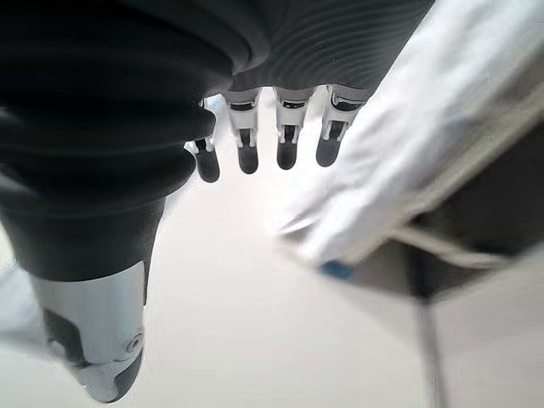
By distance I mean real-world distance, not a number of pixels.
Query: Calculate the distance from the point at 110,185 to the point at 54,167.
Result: approximately 10 millimetres
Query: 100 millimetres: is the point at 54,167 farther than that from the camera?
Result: no
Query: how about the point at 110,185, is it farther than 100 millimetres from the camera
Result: no
